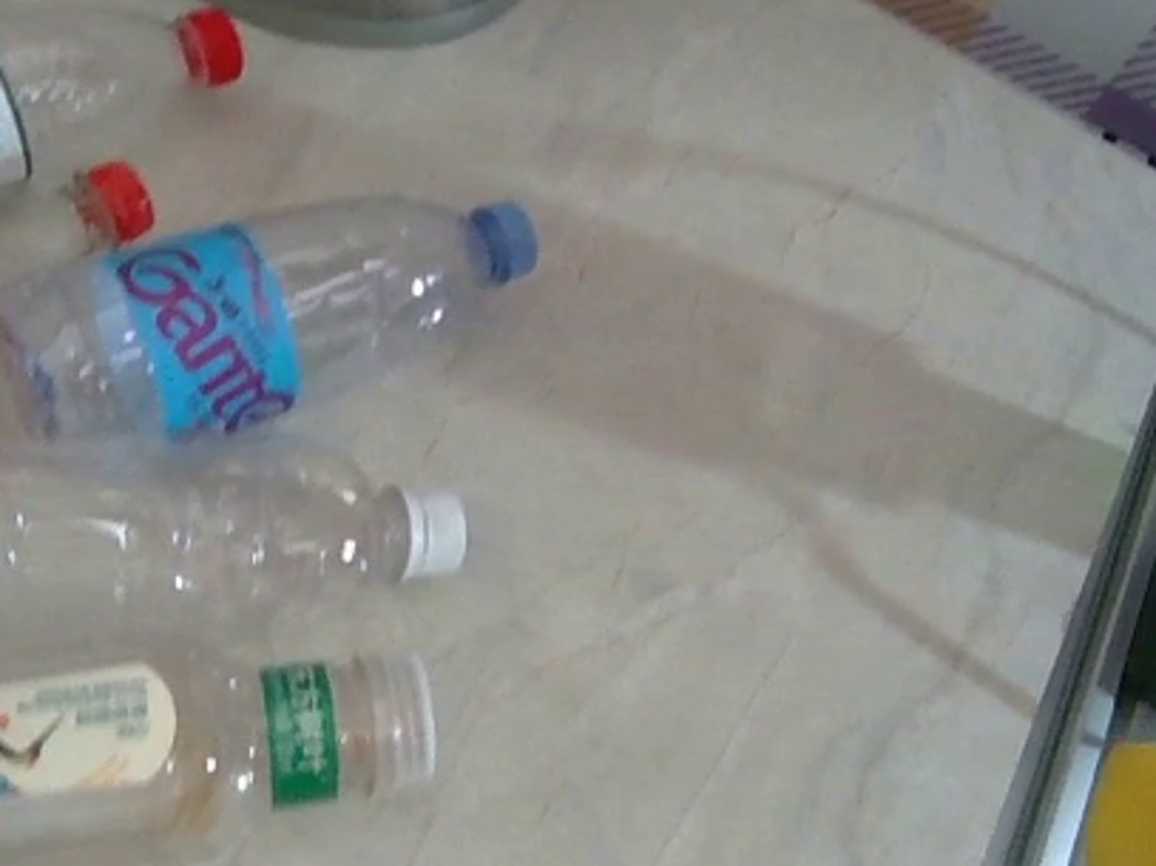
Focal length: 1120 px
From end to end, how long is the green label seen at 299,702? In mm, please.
37 millimetres
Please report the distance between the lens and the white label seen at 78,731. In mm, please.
287 millimetres
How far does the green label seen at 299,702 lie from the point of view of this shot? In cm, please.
31.3 centimetres
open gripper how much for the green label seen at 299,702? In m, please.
0.019 metres
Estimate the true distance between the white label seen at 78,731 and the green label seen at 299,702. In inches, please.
2.3 inches
